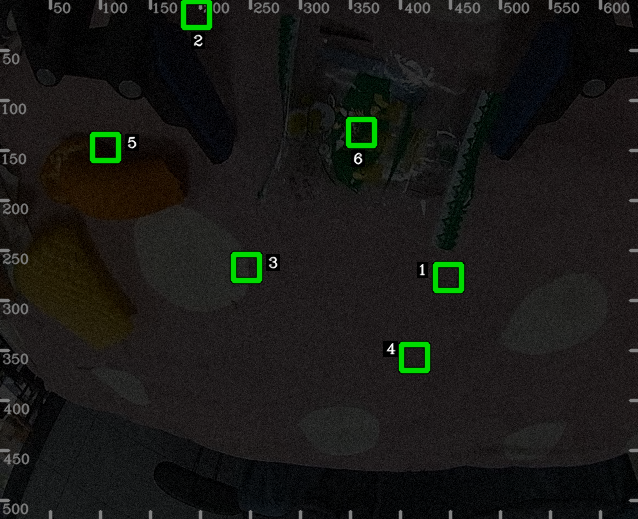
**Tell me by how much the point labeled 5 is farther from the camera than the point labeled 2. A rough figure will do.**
The front-to-back separation from the point labeled 2 back to the point labeled 5 is 4 cm.

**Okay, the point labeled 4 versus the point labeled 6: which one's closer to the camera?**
Looking at the point labeled 4 and the point labeled 6, what sits nearer the lens is the point labeled 6.

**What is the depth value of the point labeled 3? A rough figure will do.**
The distance from the camera to the point labeled 3 is 16 cm.

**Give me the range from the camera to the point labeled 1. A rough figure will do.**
The distance between the lens and the point labeled 1 is 15 cm.

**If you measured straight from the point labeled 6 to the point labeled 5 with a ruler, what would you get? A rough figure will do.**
The point labeled 6 and the point labeled 5 are 12 cm apart.

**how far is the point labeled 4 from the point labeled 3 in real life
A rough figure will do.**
As the crow flies, the point labeled 3 to the point labeled 4 is 11 cm.

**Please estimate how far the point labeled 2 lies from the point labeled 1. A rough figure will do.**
The distance of the point labeled 2 from the point labeled 1 is about 16 cm.

